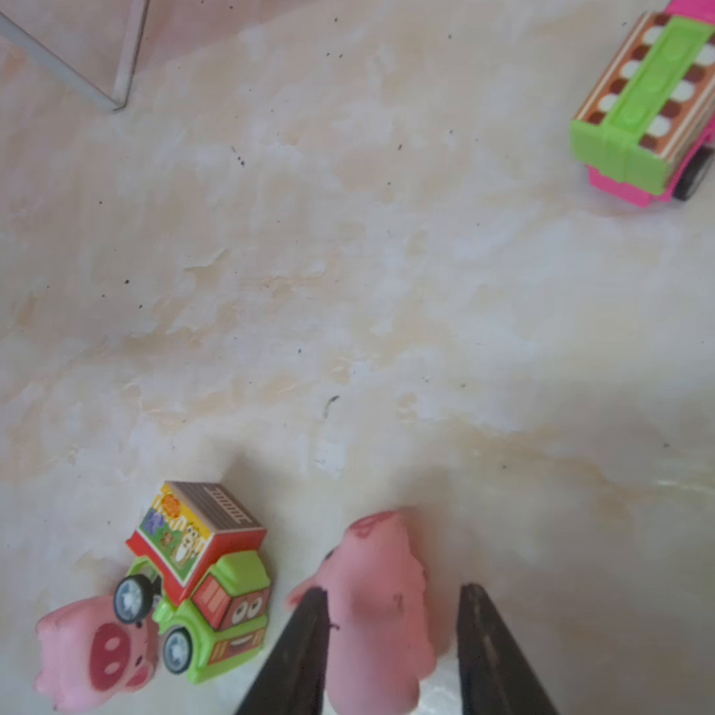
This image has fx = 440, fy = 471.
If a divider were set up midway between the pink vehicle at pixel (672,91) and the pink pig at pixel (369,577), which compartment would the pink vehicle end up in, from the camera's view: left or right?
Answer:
right
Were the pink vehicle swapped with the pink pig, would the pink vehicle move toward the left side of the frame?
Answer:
yes
